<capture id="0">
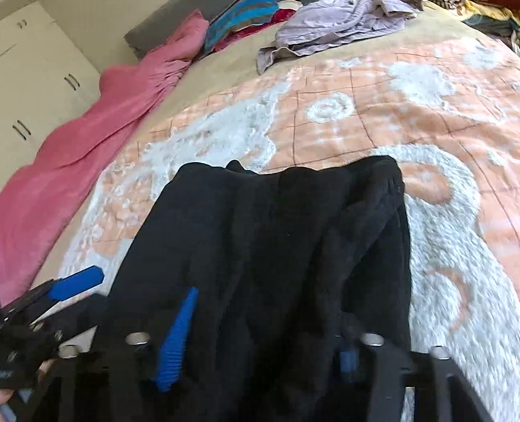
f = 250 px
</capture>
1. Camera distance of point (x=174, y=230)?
0.168m
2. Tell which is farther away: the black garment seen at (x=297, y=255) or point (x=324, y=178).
Point (x=324, y=178)
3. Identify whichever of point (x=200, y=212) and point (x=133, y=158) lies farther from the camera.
Point (x=133, y=158)
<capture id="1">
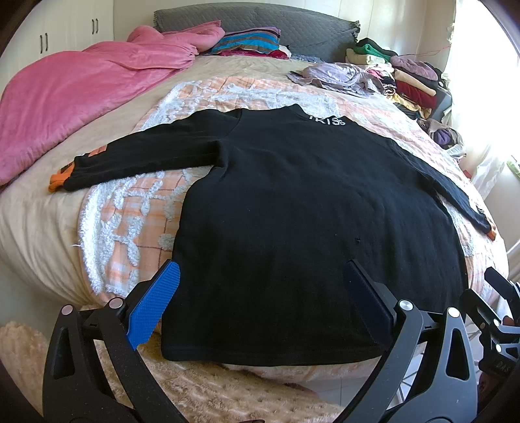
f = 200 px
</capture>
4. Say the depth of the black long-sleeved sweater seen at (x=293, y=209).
0.211m
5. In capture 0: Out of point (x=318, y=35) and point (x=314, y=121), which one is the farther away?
Point (x=318, y=35)
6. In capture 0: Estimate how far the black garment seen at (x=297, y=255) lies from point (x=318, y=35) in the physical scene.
0.570m
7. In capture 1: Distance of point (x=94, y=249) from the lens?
0.166m
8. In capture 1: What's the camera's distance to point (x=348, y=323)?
0.154m
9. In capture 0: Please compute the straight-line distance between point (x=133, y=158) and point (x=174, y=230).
0.439m
